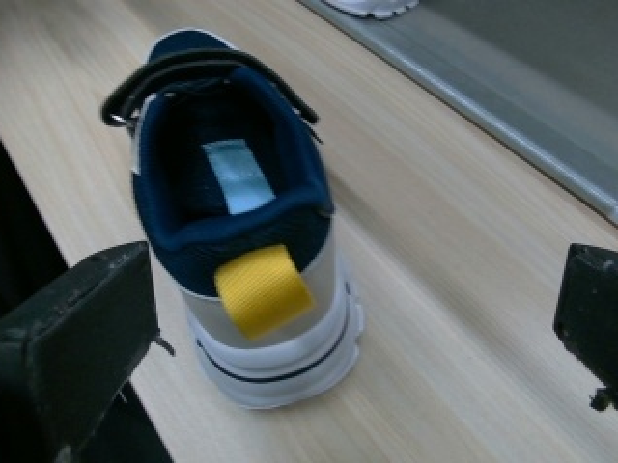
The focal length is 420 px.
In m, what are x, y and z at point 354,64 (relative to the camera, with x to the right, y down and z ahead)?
(0.033, -0.120, 0.299)

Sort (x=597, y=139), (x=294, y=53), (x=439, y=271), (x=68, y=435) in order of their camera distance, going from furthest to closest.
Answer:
1. (x=294, y=53)
2. (x=597, y=139)
3. (x=439, y=271)
4. (x=68, y=435)

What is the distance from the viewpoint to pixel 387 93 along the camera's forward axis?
0.28 metres

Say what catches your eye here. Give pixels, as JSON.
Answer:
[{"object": "shoe", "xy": [234, 193]}]

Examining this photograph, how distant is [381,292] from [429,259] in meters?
0.03

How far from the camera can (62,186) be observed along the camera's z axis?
0.863 ft

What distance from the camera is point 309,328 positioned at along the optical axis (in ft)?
0.52

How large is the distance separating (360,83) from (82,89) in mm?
200

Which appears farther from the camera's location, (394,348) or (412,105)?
(412,105)

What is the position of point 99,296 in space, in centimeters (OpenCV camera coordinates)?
(-3.4, 1.0, 6.8)

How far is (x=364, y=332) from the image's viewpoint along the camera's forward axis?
0.675 feet

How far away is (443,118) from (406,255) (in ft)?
0.33

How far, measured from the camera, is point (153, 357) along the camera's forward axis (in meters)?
0.21

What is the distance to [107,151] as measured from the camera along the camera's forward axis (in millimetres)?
275

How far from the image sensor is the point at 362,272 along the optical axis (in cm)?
22.1

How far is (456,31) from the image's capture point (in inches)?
11.94

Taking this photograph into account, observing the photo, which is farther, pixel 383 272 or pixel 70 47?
pixel 70 47

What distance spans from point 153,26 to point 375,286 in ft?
0.91
